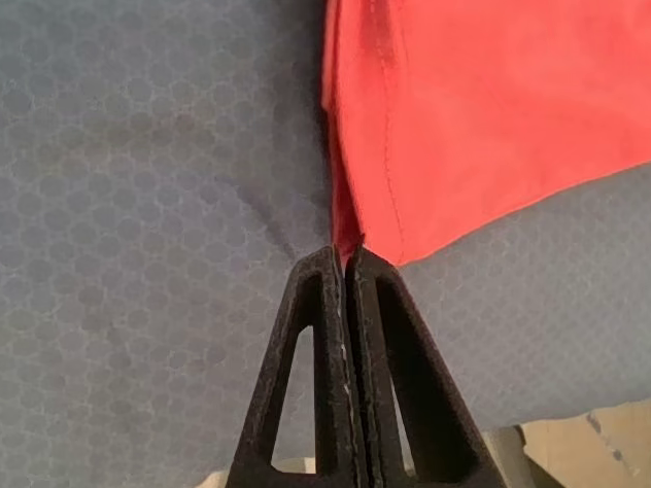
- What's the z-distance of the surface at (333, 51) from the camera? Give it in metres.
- 0.187 m from the camera.
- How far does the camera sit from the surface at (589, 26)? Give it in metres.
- Maybe 0.238 m.
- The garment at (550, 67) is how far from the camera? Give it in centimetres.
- Maybe 23.2 cm.
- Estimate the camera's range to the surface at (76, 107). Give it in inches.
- 7.1 in from the camera.
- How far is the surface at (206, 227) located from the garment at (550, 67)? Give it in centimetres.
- They're about 12.6 cm apart.
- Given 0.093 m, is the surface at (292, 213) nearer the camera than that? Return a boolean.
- false
